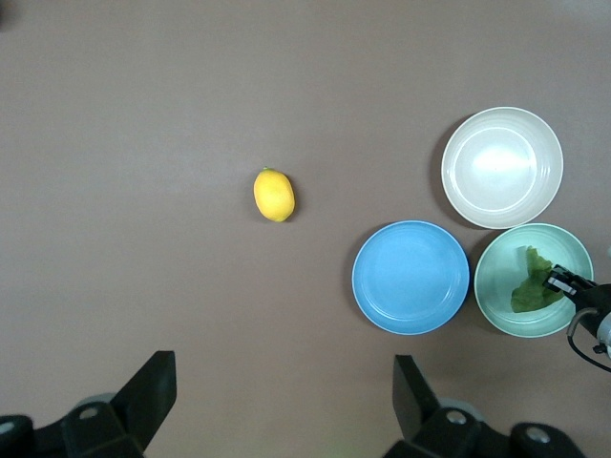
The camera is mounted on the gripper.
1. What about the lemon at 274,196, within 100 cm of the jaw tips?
Yes.
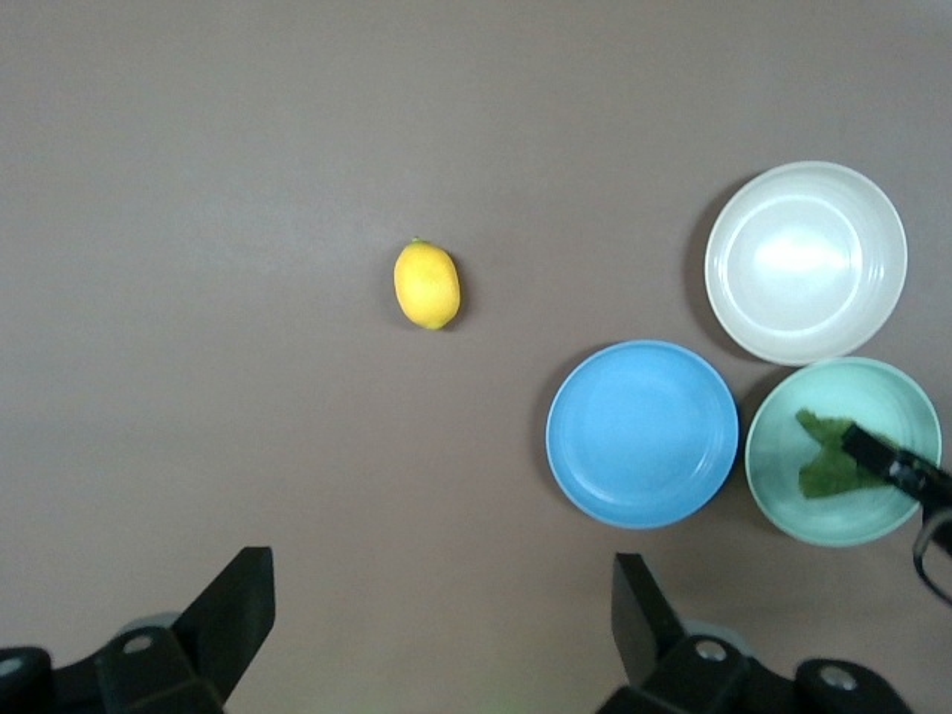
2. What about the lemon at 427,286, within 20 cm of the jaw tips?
No.
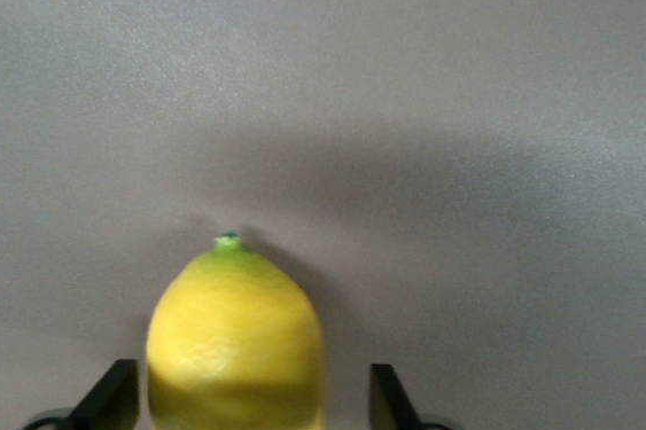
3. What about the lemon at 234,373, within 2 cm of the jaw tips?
No.
